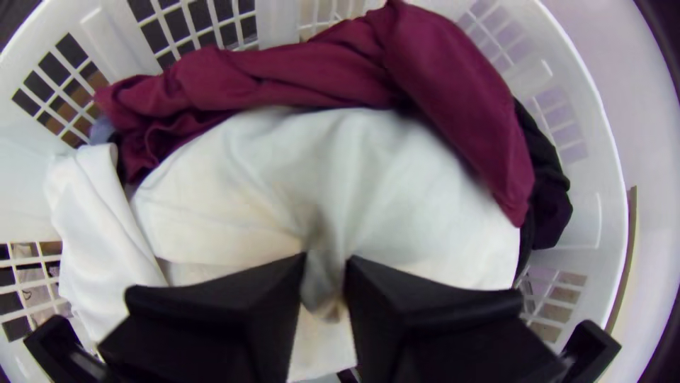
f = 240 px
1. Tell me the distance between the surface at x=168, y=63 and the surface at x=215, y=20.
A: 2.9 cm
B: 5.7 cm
B: 5.7 cm
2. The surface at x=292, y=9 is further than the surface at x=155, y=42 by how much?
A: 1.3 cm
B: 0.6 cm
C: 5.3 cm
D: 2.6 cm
C: 5.3 cm
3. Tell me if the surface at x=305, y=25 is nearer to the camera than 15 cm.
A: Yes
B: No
B: No
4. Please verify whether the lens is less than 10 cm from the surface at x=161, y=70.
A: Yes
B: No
B: No
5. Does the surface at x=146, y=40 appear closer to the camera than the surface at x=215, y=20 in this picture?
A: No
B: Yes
B: Yes
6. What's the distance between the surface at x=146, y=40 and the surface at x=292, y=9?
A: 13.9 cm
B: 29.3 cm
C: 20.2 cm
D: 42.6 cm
A: 13.9 cm
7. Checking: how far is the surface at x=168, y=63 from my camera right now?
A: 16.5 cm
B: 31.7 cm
A: 16.5 cm
